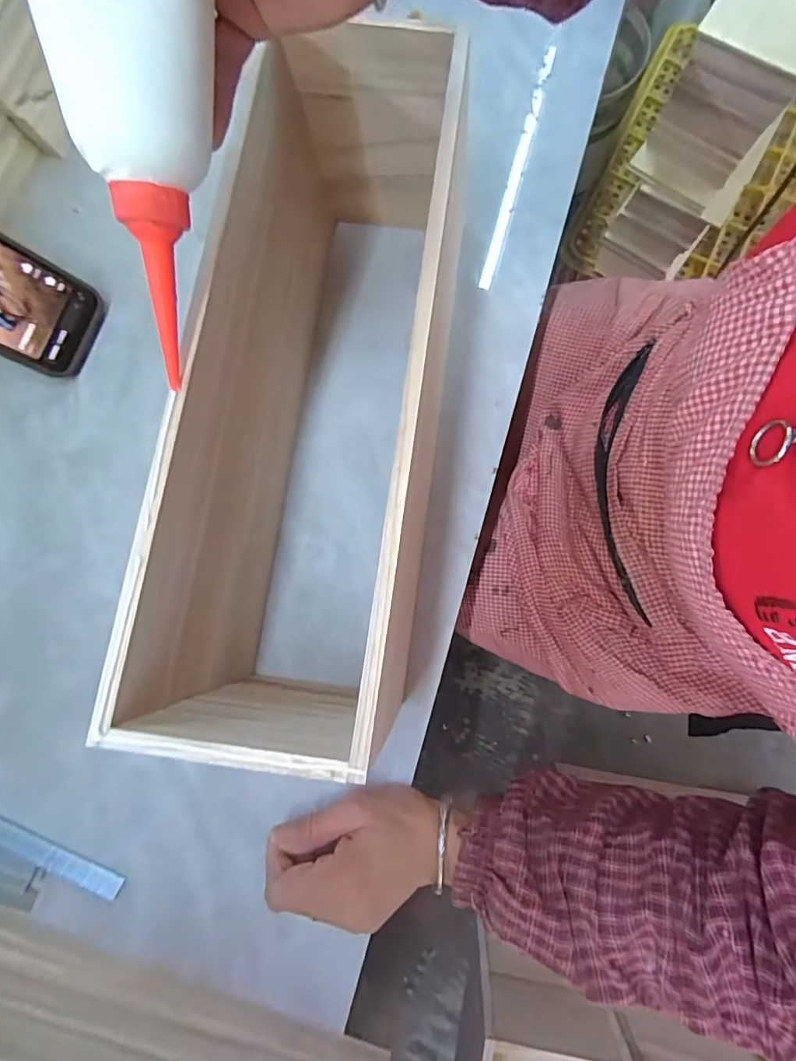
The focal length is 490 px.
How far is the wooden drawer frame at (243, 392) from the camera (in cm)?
31.9
